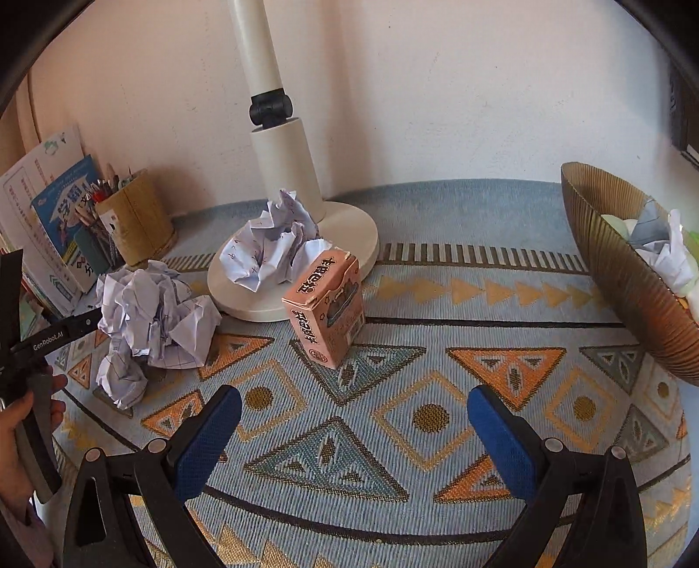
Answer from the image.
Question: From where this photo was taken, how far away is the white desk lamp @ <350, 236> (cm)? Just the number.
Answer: 22.3

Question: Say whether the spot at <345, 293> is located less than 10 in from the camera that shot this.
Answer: Yes.

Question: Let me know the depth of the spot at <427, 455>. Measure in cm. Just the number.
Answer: 11.7

